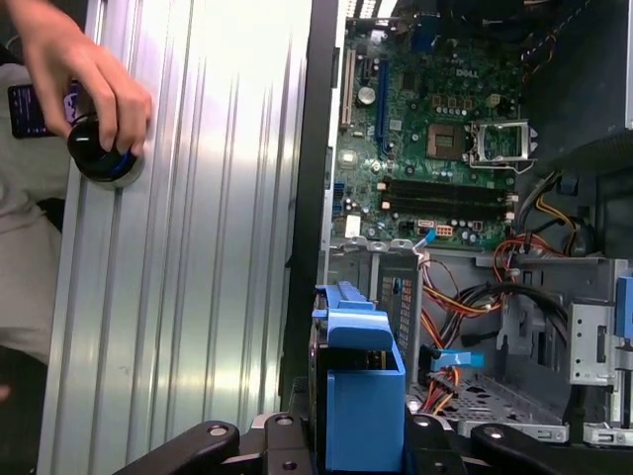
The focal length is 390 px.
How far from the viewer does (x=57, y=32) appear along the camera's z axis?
0.398 m

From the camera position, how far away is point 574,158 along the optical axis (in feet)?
1.284

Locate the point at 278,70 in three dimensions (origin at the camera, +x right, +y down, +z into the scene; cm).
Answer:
(-4.5, -20.4, 46.1)

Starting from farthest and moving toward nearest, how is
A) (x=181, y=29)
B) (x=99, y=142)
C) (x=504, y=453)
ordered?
1. (x=181, y=29)
2. (x=99, y=142)
3. (x=504, y=453)

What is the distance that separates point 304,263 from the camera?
0.275 meters

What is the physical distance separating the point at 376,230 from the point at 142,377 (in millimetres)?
307

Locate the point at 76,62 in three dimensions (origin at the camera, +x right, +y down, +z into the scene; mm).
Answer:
(-231, -173, 372)

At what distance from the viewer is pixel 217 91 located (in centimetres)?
45.4

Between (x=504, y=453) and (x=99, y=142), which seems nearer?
(x=504, y=453)

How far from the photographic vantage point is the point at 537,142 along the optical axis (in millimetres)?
425

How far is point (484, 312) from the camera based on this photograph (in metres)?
0.392

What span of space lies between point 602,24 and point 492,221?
0.204 meters

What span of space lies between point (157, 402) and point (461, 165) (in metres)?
0.433

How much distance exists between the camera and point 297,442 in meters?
0.101

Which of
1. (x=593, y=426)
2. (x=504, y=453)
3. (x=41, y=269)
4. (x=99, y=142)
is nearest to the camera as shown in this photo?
(x=504, y=453)

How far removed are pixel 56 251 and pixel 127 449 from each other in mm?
424

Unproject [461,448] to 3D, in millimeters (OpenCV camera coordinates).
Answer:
(41, 58, 109)

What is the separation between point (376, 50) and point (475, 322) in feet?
1.095

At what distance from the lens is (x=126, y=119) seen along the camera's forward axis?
1.283ft

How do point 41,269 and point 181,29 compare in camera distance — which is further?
point 41,269

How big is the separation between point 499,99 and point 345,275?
10.66 inches

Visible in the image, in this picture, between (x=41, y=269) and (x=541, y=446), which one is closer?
(x=541, y=446)

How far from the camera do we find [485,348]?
45.0cm
